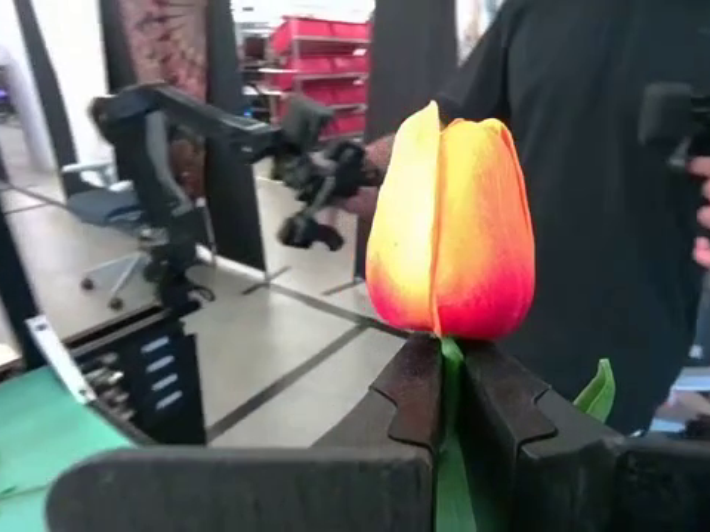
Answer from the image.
### Tell me the distance between the spot at <261, 362> and the spot at <111, 296>. Give it in cm.
117

### Is the spot at <111, 296> in excess of 600 centimeters from the lens? (yes/no)
No.

### between the spot at <139, 297> and the spot at <261, 362> which is further from camera
spot at <139, 297>

### Let me know the depth of the spot at <142, 368>. Give it in cm.
91

### How far apart, point to point, are the spot at <530, 414> and the spot at <139, 297> (cm)?
306

